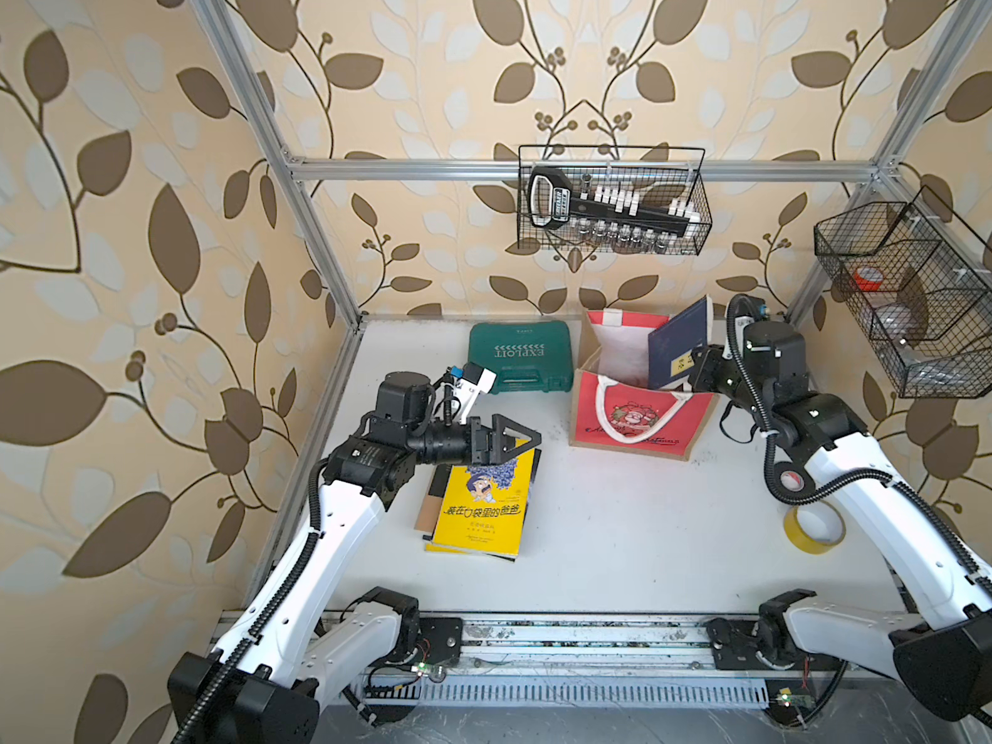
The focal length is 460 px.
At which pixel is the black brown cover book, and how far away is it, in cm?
(425, 520), 79.2 cm
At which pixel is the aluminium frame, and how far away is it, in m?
(300, 170), 0.924 m
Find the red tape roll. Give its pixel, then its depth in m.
(866, 277), 0.816 m
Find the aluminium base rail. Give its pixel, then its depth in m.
(538, 659), 0.737 m
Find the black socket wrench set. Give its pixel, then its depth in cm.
(610, 211), 84.4 cm
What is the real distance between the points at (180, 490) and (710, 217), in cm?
97.8
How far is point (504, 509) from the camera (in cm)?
78.0
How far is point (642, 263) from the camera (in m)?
1.123
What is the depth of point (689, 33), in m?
0.765
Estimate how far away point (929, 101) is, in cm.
80.8
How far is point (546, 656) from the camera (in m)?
0.739
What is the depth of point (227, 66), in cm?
78.0
